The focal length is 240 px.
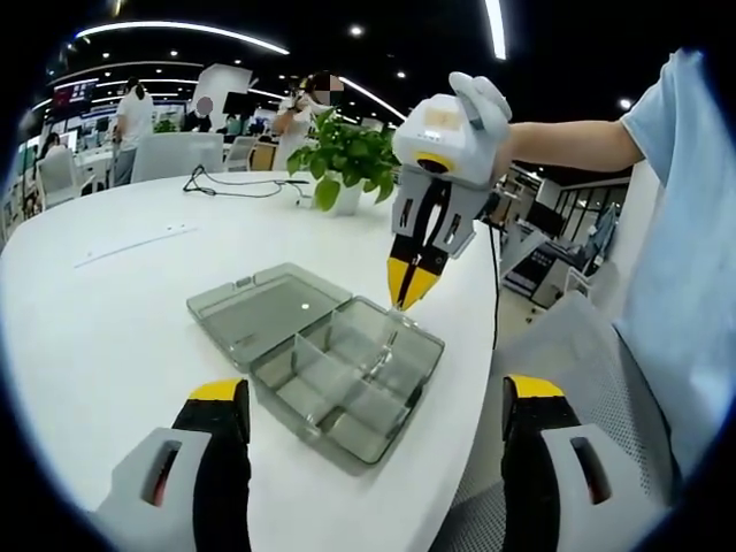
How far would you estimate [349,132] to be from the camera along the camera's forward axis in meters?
0.582

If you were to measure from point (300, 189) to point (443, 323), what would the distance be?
0.766 metres

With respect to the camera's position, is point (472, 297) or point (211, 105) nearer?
point (472, 297)

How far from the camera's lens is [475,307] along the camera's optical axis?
44.0cm

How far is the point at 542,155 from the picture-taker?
0.204 metres

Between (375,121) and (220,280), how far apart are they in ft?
18.551

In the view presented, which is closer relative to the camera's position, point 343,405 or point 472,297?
point 343,405

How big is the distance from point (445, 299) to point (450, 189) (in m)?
0.281

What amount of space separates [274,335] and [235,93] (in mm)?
3954

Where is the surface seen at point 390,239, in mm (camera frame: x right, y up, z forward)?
(44, 93, 642)

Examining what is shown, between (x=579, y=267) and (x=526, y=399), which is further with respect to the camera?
(x=579, y=267)

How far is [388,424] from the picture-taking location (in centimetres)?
18.9

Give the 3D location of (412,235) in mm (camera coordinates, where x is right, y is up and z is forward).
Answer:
(33, 34, 207)

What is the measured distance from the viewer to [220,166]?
89.1 centimetres

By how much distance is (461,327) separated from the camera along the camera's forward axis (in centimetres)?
36.9

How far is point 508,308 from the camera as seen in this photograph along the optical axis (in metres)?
2.272

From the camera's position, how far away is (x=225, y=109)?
240.6 centimetres
